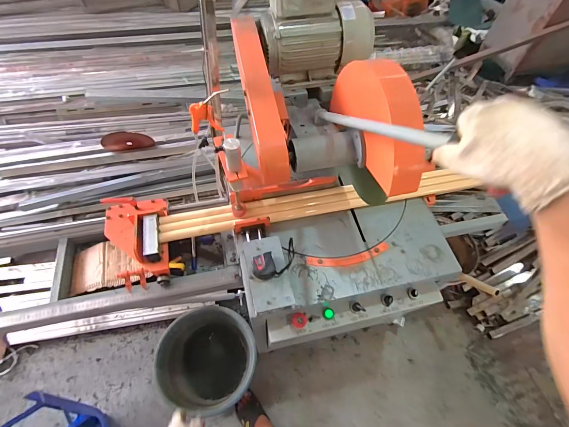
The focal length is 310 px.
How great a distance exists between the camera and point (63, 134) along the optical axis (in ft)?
6.589

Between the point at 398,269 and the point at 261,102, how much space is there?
0.596m

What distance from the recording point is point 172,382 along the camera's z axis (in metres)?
1.321

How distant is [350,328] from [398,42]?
7.398 feet

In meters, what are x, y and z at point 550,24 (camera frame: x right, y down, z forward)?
(1.732, -1.231, 2.038)

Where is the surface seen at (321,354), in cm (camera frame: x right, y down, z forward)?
(16.9, 64.8, 144.0)

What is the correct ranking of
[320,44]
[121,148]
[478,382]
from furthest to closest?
[121,148]
[478,382]
[320,44]

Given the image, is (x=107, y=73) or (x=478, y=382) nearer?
(x=478, y=382)

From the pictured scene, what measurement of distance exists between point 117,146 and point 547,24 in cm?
281.1

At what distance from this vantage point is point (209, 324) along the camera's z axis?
4.672 ft

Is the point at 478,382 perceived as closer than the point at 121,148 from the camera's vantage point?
Yes

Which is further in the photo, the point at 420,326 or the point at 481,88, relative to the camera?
the point at 481,88

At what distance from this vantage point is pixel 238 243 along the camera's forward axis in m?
0.920

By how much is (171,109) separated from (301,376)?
1766mm

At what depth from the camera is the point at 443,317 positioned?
5.197 ft

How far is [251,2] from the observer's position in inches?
97.31

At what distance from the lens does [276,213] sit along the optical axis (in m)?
0.936

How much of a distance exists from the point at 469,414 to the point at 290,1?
178.8 centimetres

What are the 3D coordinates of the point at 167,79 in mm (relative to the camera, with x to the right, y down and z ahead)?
(-773, -885, 2074)

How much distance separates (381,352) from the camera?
1.461 metres

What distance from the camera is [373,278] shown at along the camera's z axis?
2.893 ft

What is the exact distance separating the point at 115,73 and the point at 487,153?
2.538m

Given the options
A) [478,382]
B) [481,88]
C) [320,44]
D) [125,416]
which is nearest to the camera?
[320,44]
